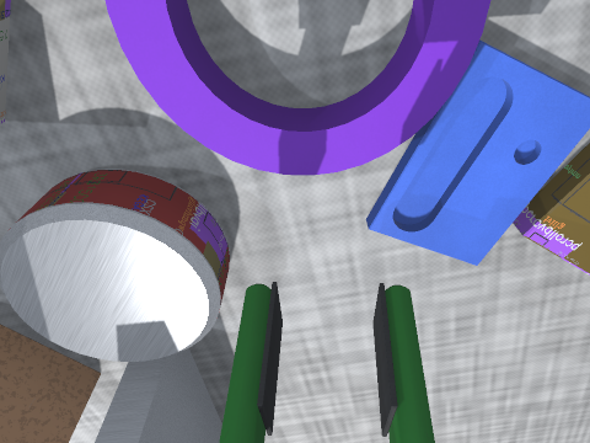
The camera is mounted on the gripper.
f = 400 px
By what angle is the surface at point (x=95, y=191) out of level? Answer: 90 deg.
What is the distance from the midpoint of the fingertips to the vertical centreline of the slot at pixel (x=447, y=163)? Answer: 5.6 centimeters.
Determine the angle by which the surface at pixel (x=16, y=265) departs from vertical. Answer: 90 deg.
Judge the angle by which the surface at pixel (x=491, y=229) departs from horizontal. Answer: 0 deg.
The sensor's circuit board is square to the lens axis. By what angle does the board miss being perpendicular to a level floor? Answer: 56 deg.
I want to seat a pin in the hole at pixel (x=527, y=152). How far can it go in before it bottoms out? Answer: 0.5 centimeters.
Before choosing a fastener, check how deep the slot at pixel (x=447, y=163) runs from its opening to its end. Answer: 0.6 centimeters.
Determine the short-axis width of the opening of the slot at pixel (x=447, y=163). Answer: 1.9 centimeters.
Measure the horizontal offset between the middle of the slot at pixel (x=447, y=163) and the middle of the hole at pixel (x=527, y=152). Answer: 3.2 centimeters.
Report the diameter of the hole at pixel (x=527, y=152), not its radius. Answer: 1.1 centimeters.
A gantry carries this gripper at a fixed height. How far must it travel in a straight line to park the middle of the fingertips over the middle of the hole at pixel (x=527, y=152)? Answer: 8.7 centimeters.
